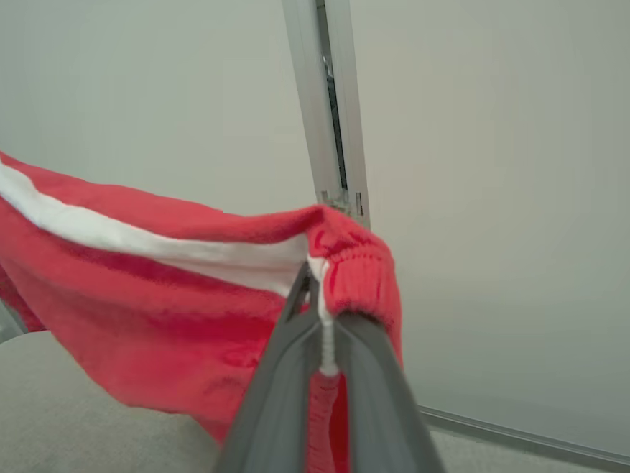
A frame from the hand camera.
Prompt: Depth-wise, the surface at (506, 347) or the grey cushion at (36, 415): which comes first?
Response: grey cushion at (36, 415)

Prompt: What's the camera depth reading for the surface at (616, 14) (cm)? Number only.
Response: 31.4

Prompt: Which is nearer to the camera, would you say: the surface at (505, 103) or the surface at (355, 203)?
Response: surface at (505, 103)

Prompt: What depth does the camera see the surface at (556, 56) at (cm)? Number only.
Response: 34.5

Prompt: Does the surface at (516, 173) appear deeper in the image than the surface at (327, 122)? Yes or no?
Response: No.

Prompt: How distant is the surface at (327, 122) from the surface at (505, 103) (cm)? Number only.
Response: 20.7

